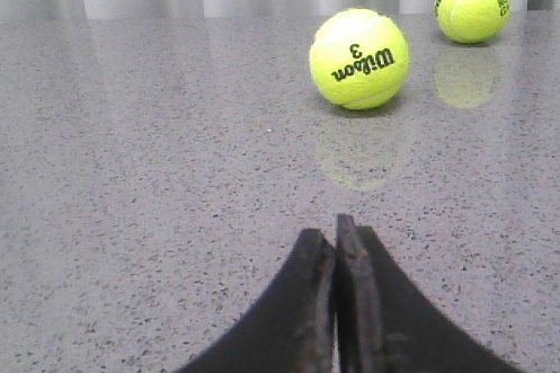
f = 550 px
The Wilson ball width?
A) 12.6 centimeters B) 6.7 centimeters
-> B
Work out how far the Wilson ball is from the camera's viewpoint.
A) 35.6 centimeters B) 61.1 centimeters C) 104.7 centimeters D) 179.7 centimeters
-> A
